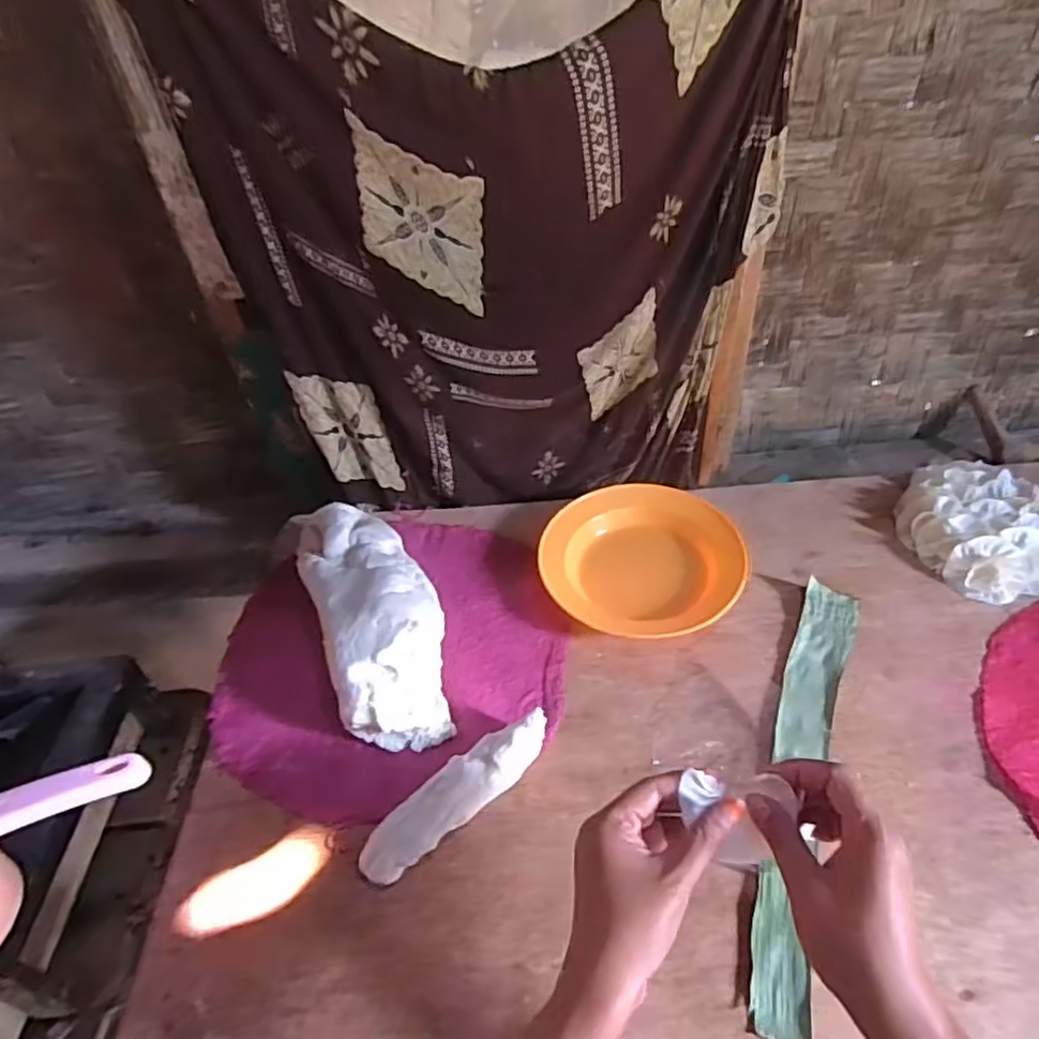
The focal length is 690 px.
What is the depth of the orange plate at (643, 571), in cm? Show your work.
Edge pixels: (537, 562), (750, 562)
Actual span ≈ 23.6 cm
Span in the image = 750 − 537 = 213 px
Depth = focal length × actual span ÷ span in the image = 690 × 23.6 ÷ 213 = 76.5 cm
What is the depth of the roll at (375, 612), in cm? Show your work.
Edge pixels: (344, 503), (416, 752)
Actual span ≈ 25.0 cm
Span in the image = √((416 − 344)² + (752 − 503)²) = 259 px
Depth = focal length × actual span ÷ span in the image = 690 × 25.0 ÷ 259 = 66.6 cm
